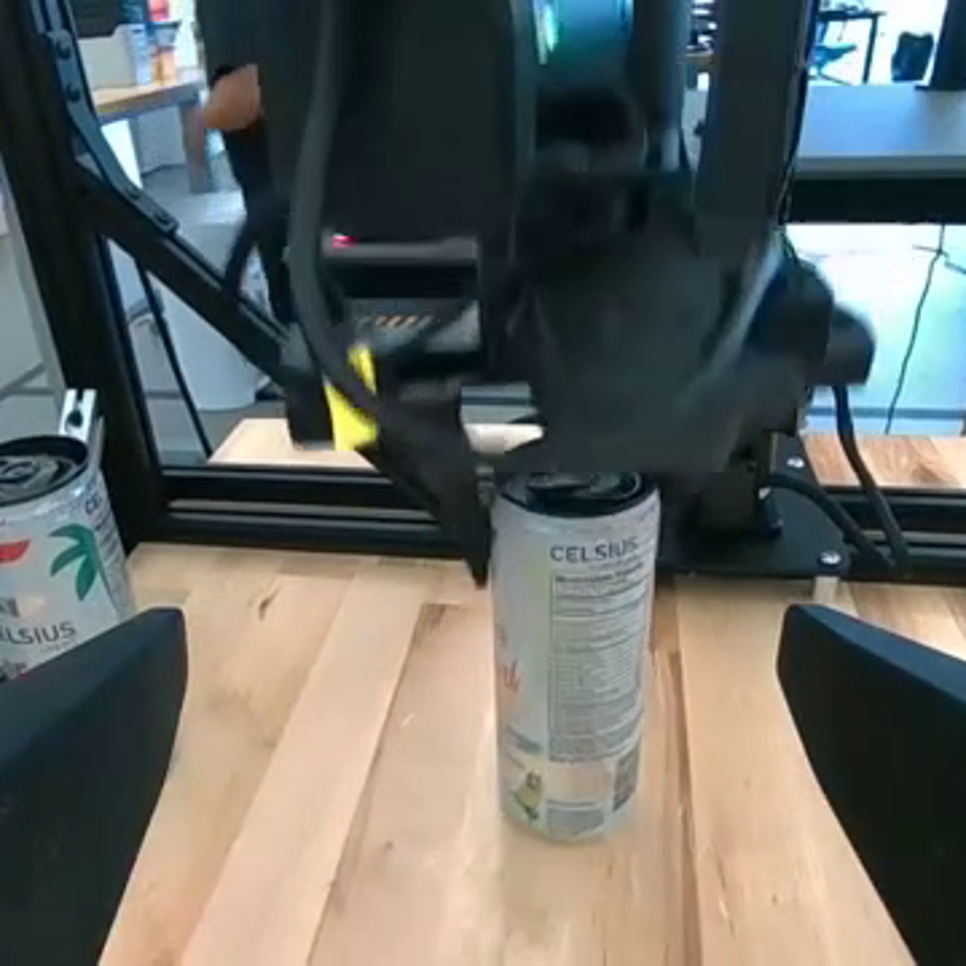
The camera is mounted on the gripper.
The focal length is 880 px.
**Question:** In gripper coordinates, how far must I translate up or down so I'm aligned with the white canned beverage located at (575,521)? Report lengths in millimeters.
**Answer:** You'd move 46 millimeters down.

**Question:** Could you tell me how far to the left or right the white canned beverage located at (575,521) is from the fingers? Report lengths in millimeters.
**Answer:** Around 39 millimeters right.

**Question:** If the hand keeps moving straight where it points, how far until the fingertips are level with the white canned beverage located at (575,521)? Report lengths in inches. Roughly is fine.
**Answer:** Still 6 inches.

